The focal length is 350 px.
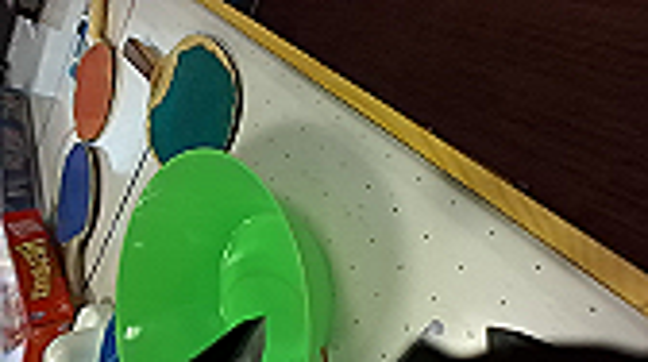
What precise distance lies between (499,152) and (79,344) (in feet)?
2.96

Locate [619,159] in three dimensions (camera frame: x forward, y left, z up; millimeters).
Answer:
(729, -619, 44)

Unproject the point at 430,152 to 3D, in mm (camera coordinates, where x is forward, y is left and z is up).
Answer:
(193, -59, 16)

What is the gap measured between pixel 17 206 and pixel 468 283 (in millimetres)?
844

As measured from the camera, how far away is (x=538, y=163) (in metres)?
0.82

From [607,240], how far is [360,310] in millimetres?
765

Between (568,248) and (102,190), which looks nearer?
(568,248)

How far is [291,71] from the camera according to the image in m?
0.29

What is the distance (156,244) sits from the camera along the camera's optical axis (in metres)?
0.29

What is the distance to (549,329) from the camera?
166mm

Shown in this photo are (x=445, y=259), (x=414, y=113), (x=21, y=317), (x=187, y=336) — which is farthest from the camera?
(x=414, y=113)

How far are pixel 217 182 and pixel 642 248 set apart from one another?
854 mm

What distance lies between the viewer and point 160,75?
411 millimetres

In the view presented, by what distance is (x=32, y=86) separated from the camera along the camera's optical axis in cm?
84.7

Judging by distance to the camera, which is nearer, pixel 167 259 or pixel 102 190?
pixel 167 259

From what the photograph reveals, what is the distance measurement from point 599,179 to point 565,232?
2.521 feet

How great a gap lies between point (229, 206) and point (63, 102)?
623 millimetres

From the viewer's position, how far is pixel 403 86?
1.04m

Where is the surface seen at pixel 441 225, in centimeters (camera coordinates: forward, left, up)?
(20.1, -6.8, -2.6)

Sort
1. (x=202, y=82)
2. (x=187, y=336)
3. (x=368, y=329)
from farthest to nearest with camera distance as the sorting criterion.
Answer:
(x=202, y=82) → (x=187, y=336) → (x=368, y=329)

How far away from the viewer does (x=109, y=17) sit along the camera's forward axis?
22.00 inches

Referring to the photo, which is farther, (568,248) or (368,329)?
(368,329)

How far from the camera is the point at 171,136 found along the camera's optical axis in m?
0.39
